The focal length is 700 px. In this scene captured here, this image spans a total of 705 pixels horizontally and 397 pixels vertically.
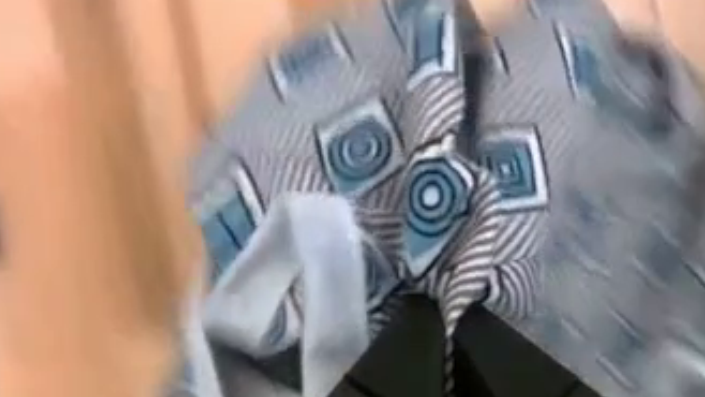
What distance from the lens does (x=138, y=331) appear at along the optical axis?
0.258 metres

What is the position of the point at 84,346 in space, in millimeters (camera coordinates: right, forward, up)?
(-99, 258, -55)

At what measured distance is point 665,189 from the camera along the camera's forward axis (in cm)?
23.5

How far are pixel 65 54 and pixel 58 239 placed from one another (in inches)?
2.63

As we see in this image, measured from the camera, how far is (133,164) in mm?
255

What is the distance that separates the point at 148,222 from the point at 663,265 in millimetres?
182

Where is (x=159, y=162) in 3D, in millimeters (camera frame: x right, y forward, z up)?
(-70, 255, 13)

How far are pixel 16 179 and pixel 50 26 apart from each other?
0.056m

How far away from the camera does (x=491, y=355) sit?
0.081 metres

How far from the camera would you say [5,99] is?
0.831ft

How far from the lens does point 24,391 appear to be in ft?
0.848

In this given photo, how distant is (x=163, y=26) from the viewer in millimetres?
253

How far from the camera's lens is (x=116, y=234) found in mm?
256

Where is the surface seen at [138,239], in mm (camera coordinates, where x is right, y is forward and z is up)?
(-78, 256, -15)

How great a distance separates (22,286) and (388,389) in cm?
22.3

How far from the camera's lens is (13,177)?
10.03 inches
